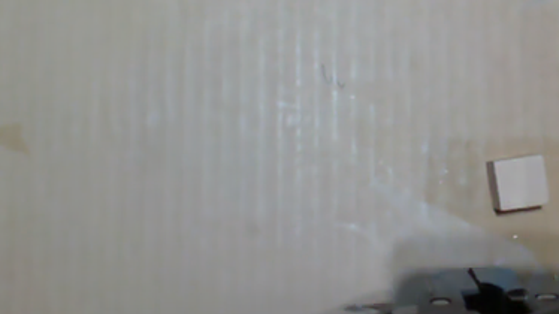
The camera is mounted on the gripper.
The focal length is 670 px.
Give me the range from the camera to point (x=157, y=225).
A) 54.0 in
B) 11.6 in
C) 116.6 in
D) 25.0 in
B
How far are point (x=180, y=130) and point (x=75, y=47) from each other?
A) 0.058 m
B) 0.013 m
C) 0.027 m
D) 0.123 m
A
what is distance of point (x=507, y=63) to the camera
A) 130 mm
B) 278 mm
B
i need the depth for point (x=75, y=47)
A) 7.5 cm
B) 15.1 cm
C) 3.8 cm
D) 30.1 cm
D
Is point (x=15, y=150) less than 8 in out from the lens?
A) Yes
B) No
B
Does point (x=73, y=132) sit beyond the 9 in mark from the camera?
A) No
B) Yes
B
